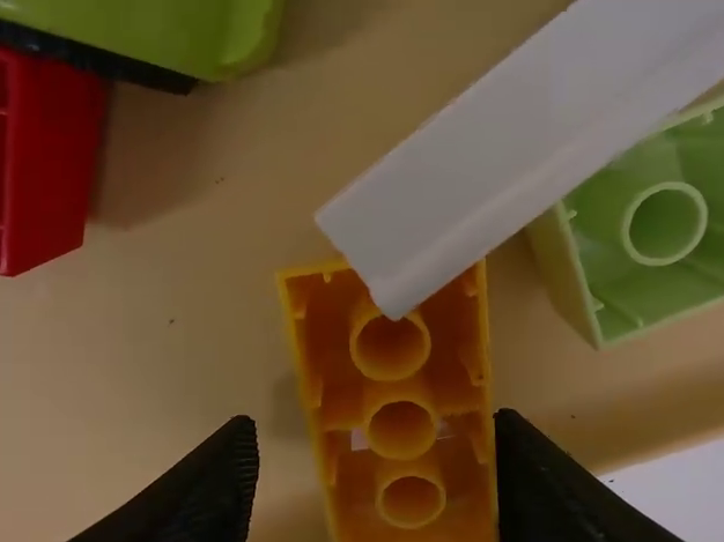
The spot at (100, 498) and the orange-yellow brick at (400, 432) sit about 8.0 cm from each other.
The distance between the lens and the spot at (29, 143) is 6.7 cm.
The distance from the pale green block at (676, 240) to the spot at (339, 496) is 7.6 cm.
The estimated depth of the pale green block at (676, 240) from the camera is 7.2 cm.
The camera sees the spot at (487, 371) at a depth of 7.6 cm.
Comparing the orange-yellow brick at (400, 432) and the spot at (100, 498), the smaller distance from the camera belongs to the orange-yellow brick at (400, 432).
